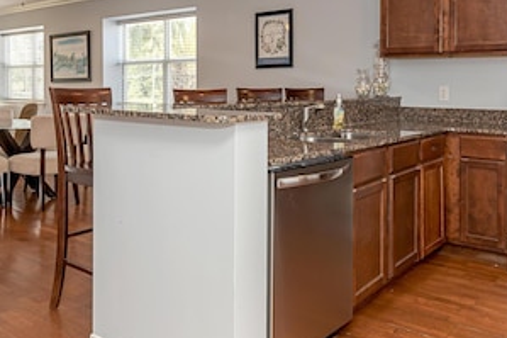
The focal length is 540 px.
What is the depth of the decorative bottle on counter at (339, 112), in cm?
329.9
